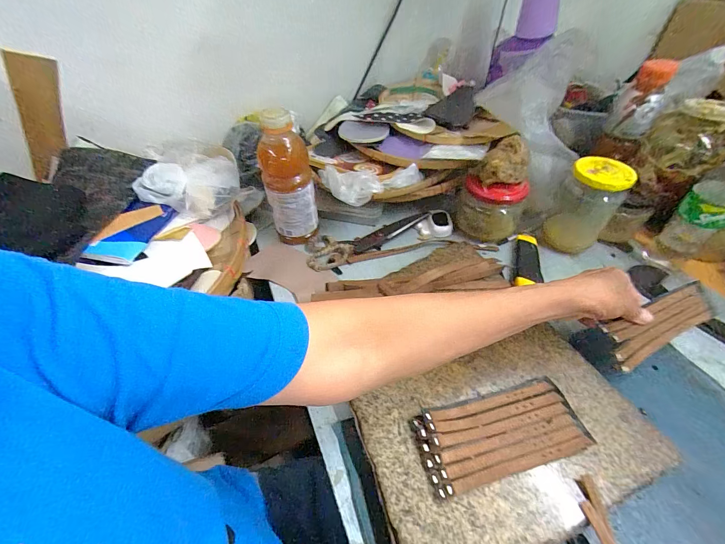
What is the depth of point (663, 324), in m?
0.331
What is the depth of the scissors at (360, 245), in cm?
54.6
